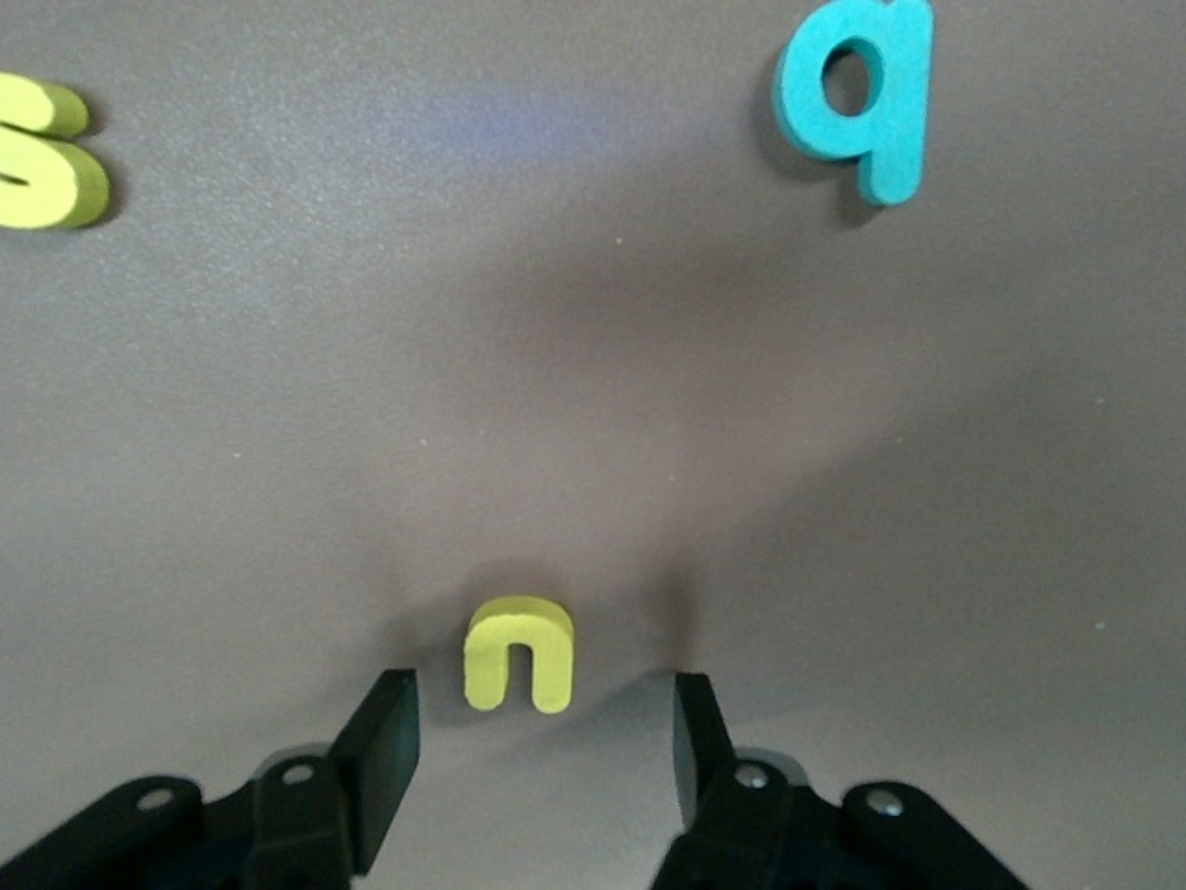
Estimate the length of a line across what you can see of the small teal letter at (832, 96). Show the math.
True span: about 2.5 cm
Edges: (773, 92), (926, 104)
Span in pixels = sqrt((926 - 773)^2 + (104 - 92)^2) = 153 px
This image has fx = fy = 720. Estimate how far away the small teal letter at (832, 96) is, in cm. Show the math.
Depth = focal length * true span / span in pixels = 720 * 2.5 / 153 = 11.8 cm
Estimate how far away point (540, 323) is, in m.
0.137
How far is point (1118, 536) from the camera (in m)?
0.150
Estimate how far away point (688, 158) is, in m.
0.129
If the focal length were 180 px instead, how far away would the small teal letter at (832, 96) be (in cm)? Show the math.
Depth = focal length * true span / span in pixels = 180 * 2.5 / 153 = 2.9 cm
